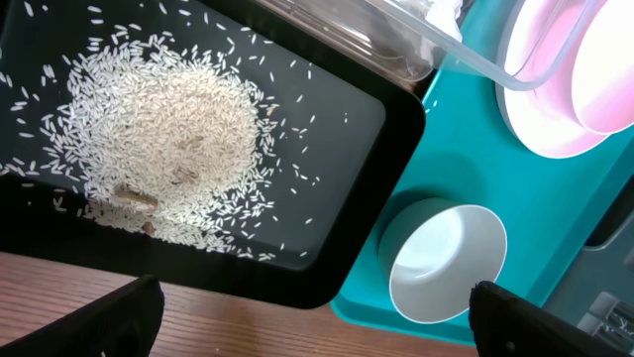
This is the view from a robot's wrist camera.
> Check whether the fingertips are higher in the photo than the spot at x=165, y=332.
Yes.
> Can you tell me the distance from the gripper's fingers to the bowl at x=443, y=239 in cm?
26.5 cm.
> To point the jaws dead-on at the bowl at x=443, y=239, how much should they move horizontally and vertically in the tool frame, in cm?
Right: 12.7 cm, down: 12.6 cm.
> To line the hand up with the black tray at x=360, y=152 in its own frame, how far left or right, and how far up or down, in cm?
Right: 3.6 cm, down: 2.7 cm.
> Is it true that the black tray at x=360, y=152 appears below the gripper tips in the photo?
No.
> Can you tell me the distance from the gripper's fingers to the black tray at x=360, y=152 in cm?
18.9 cm.
